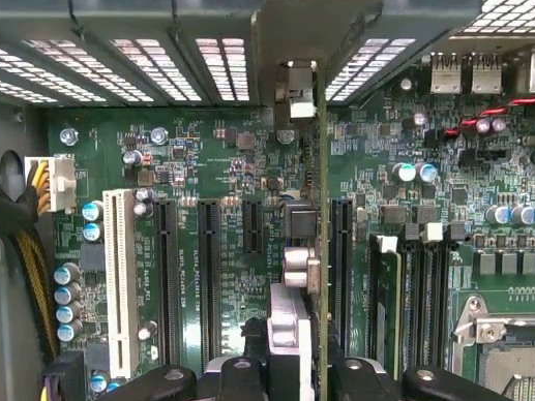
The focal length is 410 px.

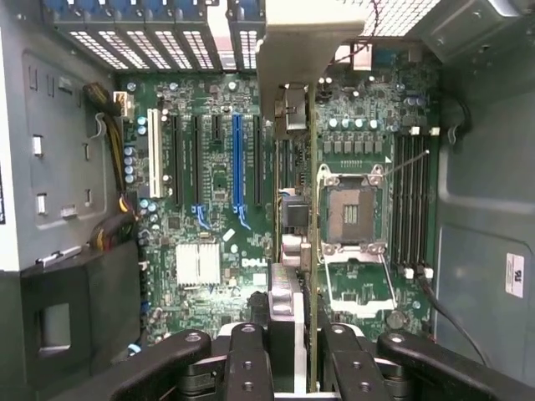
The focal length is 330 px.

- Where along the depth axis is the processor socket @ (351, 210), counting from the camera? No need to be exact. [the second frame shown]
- Approximately 34 centimeters
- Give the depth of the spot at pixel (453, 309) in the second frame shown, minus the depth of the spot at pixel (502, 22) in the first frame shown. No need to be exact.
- 18 centimeters
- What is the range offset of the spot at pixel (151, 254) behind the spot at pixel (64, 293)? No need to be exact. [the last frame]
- Approximately 13 centimeters
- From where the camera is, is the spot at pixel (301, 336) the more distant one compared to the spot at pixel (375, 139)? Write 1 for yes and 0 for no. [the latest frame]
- 0
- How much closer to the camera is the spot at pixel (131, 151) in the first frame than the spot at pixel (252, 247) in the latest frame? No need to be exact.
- 16 centimeters
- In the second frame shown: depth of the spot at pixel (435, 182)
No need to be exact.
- Approximately 34 centimeters
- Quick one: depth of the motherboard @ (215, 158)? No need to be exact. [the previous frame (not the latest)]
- Approximately 19 centimeters
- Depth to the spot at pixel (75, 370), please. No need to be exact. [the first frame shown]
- Approximately 19 centimeters
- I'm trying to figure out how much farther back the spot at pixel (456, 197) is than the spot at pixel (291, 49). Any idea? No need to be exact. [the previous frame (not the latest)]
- Approximately 9 centimeters
